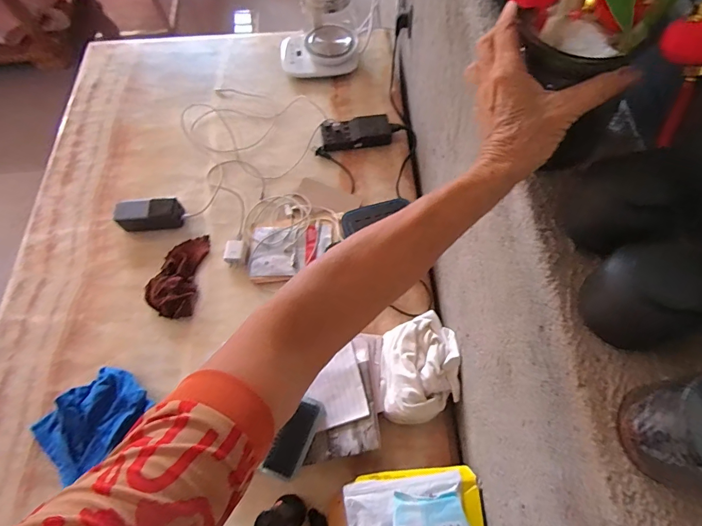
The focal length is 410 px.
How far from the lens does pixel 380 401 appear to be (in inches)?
28.28

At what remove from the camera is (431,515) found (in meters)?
0.546

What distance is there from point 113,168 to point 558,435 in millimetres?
1080

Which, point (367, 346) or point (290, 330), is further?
point (367, 346)

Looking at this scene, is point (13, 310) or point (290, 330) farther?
point (13, 310)

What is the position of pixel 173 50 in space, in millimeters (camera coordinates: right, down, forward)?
(-483, -584, 1151)

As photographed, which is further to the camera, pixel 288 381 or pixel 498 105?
pixel 498 105

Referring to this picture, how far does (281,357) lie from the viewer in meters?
0.245

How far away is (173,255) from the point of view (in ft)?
2.930

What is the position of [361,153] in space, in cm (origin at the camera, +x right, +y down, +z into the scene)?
(2.8, -26.6, 98.9)

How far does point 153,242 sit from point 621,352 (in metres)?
0.911

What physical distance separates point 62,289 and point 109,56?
0.703 meters

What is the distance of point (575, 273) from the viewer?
318 mm

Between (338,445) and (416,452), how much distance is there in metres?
0.138

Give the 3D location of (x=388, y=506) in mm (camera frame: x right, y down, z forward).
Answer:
(55, 347, 579)

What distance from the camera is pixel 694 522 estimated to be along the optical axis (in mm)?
243

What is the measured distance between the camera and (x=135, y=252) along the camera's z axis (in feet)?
3.056

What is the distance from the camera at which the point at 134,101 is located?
1.099 m

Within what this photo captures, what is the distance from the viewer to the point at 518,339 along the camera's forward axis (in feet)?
1.329

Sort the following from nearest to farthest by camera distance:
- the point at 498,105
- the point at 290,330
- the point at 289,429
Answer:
the point at 290,330
the point at 498,105
the point at 289,429

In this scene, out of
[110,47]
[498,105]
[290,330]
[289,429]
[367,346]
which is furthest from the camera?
[110,47]

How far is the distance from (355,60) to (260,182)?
46.0 centimetres

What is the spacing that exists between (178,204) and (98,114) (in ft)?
1.428
